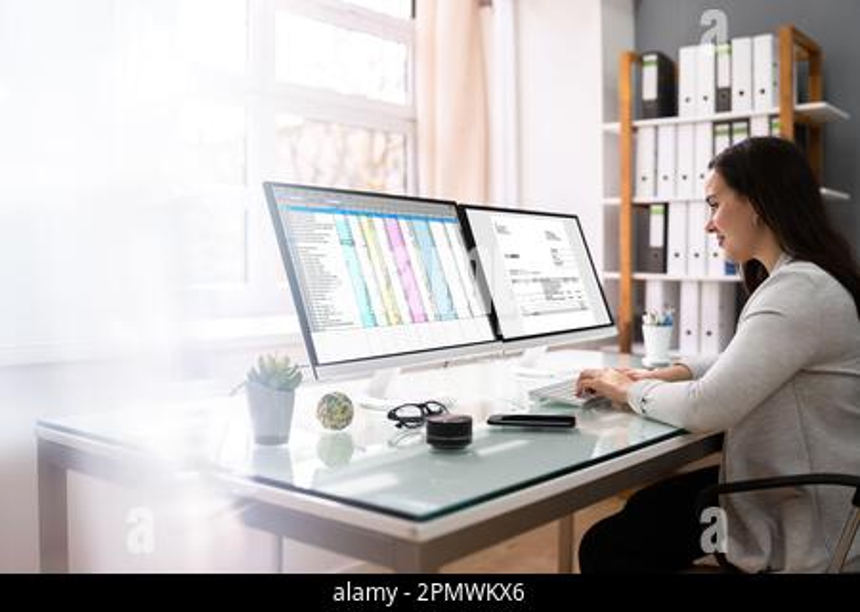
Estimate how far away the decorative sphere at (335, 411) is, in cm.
146.6
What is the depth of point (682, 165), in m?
3.21
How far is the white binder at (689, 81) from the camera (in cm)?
319.9
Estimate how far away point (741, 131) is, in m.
3.08
